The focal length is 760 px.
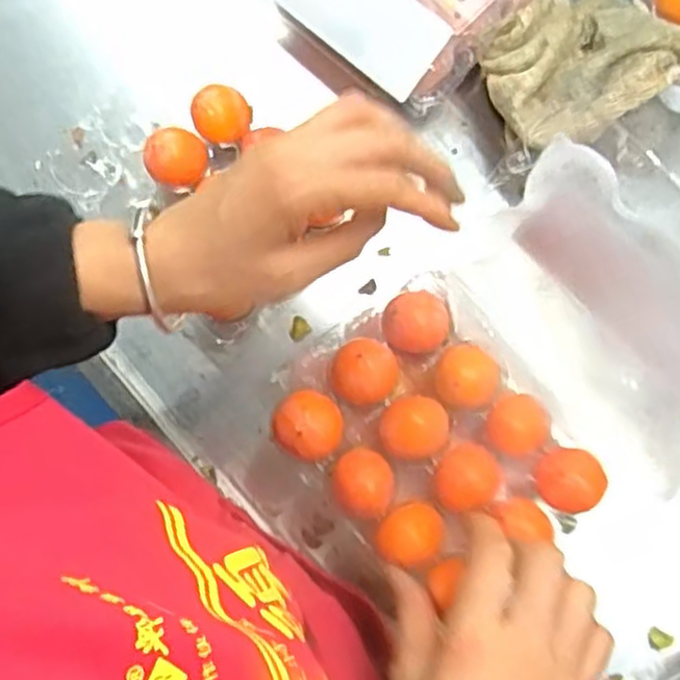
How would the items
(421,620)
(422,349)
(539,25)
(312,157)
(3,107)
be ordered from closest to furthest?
(312,157)
(421,620)
(422,349)
(539,25)
(3,107)

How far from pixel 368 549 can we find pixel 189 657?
0.31 meters

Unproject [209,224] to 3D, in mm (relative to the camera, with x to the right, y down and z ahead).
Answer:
(-59, -52, 346)

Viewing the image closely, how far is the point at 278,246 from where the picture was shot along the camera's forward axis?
13.72 inches

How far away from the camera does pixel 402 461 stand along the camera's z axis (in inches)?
18.05

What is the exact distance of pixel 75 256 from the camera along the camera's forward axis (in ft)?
1.13

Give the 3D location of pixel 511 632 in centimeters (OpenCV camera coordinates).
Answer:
(8.4, 14.3, 36.6)

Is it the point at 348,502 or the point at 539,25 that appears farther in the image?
the point at 539,25

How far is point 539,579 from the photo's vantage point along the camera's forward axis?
383mm

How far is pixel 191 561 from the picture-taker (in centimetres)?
27.4

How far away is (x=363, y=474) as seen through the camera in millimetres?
443

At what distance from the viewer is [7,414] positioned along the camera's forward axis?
0.874 feet

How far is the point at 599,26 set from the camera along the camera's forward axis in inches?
20.20

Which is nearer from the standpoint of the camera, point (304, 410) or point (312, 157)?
point (312, 157)

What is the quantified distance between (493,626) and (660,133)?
35.9cm

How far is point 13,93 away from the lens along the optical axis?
0.59 meters

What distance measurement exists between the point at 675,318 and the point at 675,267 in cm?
3.3

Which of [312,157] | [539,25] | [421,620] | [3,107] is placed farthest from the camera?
[3,107]

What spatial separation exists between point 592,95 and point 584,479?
24.9cm

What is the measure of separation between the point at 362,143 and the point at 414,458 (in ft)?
0.65

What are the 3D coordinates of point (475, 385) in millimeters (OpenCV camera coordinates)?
(81, 28, 455)

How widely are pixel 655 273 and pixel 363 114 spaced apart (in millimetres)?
175

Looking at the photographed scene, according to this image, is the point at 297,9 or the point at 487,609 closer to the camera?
the point at 487,609
